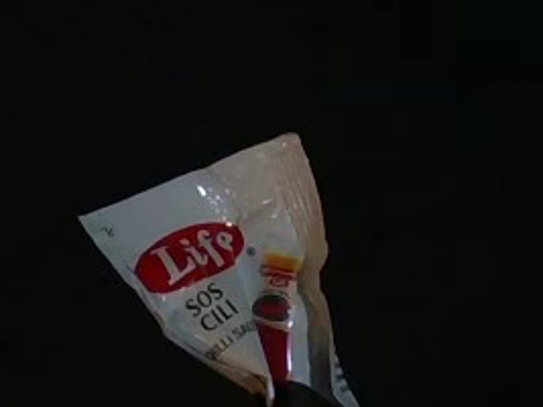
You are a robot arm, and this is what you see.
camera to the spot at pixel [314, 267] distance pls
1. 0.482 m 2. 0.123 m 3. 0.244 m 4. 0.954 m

2

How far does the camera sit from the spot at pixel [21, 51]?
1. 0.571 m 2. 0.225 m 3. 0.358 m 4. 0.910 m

1

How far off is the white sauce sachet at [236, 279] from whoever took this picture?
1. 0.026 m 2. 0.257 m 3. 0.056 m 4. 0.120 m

4

